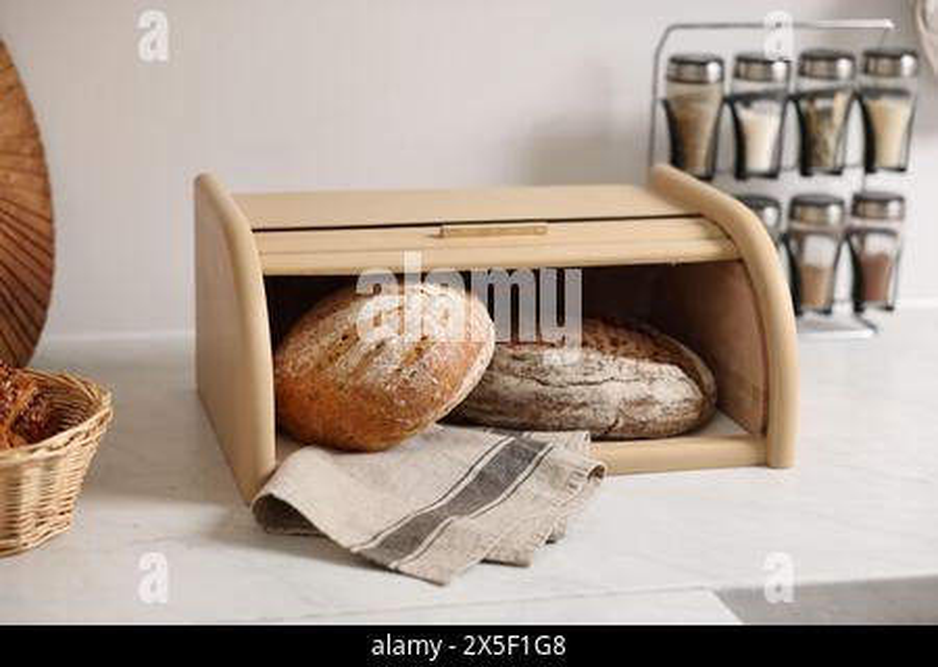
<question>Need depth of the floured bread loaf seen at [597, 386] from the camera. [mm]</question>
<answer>1666 mm</answer>
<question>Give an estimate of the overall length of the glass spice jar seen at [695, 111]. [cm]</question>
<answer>9.7 cm</answer>
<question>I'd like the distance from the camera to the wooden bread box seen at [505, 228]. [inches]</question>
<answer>65.4 in</answer>
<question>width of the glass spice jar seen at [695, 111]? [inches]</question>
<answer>1.7 in</answer>
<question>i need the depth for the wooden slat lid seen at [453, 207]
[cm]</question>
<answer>174.1 cm</answer>
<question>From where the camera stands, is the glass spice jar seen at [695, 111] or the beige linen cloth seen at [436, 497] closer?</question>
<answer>the beige linen cloth</answer>
